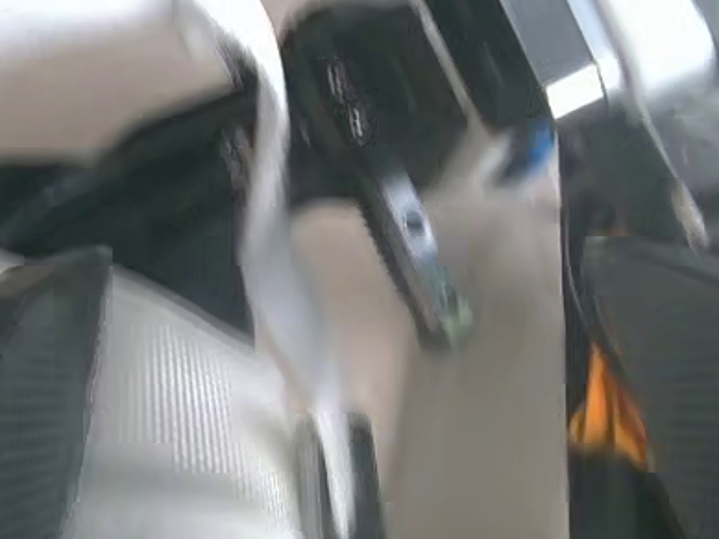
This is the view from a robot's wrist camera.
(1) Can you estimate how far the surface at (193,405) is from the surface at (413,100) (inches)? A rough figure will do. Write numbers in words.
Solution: three inches
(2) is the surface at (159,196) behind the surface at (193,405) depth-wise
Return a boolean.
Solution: true
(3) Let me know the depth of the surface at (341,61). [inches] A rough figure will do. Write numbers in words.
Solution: six inches
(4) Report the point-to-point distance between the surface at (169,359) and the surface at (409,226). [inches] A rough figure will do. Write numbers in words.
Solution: three inches
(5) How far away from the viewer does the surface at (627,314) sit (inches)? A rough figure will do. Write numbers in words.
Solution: four inches
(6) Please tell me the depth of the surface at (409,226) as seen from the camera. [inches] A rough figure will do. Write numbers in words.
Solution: six inches
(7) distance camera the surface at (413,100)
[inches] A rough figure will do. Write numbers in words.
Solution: six inches
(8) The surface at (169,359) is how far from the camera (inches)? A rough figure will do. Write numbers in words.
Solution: four inches
